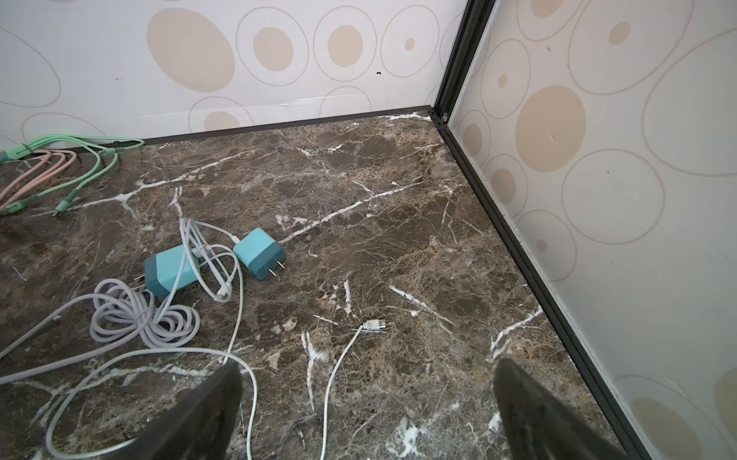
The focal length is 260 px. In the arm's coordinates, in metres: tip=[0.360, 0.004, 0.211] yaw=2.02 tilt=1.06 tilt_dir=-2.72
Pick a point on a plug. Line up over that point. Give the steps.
Plug: pixel (259, 253)
Going straight down, the gripper lands at: (356, 399)
Error right in the picture ≈ -0.119 m
Error up in the picture ≈ 0.134 m
Picture right, in the arm's axes = (cos(yaw), sin(yaw)) = (cos(2.02), sin(2.02)) = (-0.434, 0.901)
Picture up, in the arm's axes = (-sin(yaw), cos(yaw)) = (-0.901, -0.434)
Move = error right × picture right + error up × picture up = -0.119 × (-0.434, 0.901) + 0.134 × (-0.901, -0.434) = (-0.069, -0.165) m
Target = tip + move = (0.360, 0.004) + (-0.069, -0.165) = (0.291, -0.161) m
Distance to move = √((-0.069)² + (-0.165)²) = 0.179 m
Lined up before the move (within 0.02 m)? 0.179 ≥ 0.02, so no
